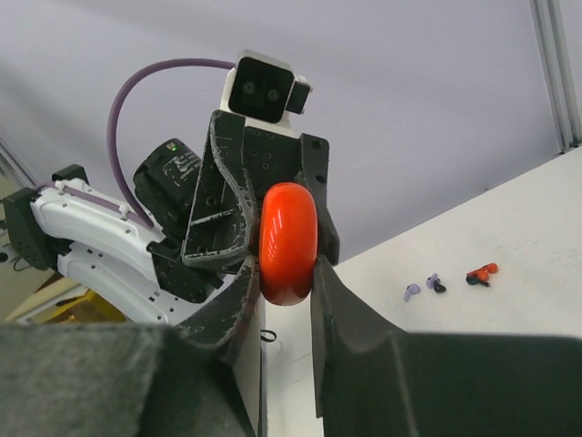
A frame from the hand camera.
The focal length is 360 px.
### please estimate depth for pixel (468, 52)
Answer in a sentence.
Pixel (468, 52) is at a depth of 26.4 inches.

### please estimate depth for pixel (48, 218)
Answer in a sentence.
Pixel (48, 218) is at a depth of 16.1 inches.

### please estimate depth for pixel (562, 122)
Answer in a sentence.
Pixel (562, 122) is at a depth of 28.3 inches.

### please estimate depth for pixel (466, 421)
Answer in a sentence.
Pixel (466, 421) is at a depth of 1.2 inches.

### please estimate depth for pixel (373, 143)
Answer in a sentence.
Pixel (373, 143) is at a depth of 28.5 inches.

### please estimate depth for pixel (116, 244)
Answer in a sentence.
Pixel (116, 244) is at a depth of 15.1 inches.

